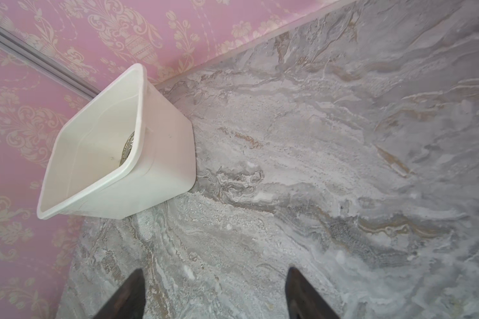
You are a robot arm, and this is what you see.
**Along the tool's pointing axis, how far past the tip is the bin at (167, 154)?**
30.2 cm.

**How far left or right of the fingertips is the bin at (167, 154)?**
Left: 8.2 cm.

